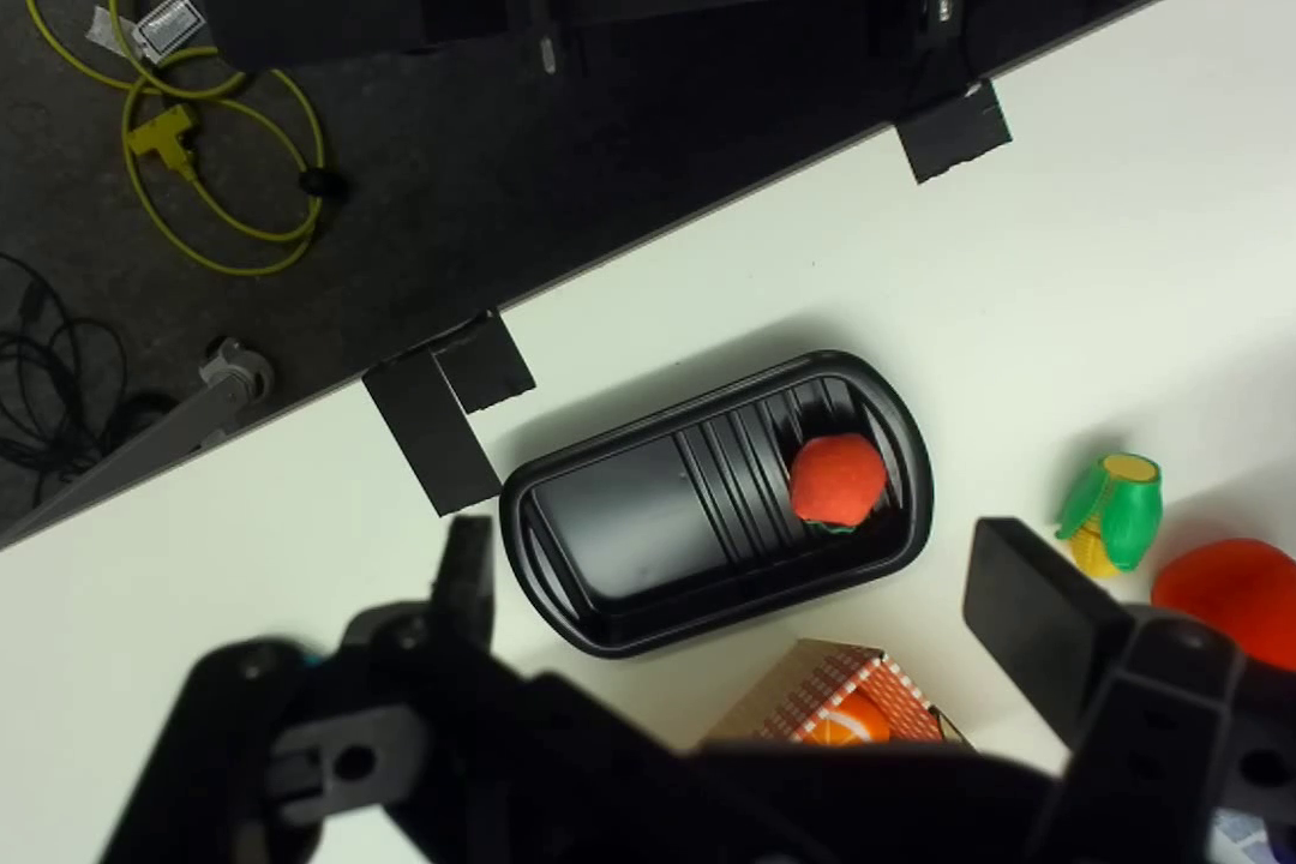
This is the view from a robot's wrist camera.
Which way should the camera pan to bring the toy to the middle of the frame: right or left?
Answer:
Right.
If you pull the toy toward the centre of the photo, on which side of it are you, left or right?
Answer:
Left.
